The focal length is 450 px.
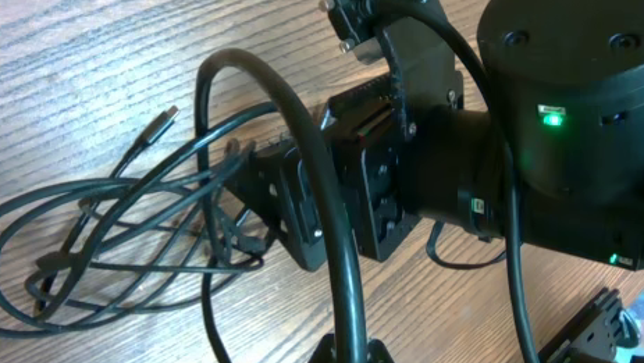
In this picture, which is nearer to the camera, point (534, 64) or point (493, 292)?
point (534, 64)

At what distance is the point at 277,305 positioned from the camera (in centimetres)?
35.4

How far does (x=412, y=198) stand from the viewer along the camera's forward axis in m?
0.212

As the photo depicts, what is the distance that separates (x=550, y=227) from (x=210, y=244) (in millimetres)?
219

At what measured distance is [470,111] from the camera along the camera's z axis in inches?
8.07

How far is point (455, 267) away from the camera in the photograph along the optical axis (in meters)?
0.438

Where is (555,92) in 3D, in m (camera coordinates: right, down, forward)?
(0.061, -0.023, 0.114)

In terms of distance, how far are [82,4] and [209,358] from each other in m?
0.250

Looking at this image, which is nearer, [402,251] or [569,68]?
[569,68]

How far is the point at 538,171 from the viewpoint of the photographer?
5.77 inches

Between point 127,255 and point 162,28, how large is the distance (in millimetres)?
155

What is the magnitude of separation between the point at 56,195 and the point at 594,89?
293mm

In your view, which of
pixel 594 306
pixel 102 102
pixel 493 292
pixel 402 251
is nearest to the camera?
pixel 102 102

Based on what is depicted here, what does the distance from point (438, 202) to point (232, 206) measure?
175 millimetres

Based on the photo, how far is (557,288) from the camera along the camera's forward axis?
52.1 centimetres

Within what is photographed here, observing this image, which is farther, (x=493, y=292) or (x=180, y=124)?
(x=493, y=292)

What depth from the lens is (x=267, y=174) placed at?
21.1cm

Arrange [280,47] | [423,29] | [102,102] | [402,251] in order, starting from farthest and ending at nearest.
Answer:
1. [402,251]
2. [280,47]
3. [102,102]
4. [423,29]

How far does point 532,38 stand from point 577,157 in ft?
0.128

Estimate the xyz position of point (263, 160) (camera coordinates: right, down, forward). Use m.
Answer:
(-0.026, -0.009, 0.211)

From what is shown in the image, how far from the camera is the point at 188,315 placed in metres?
0.323

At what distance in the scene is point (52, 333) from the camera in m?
0.283

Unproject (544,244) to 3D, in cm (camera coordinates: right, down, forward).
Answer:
(9.4, 2.6, 18.2)
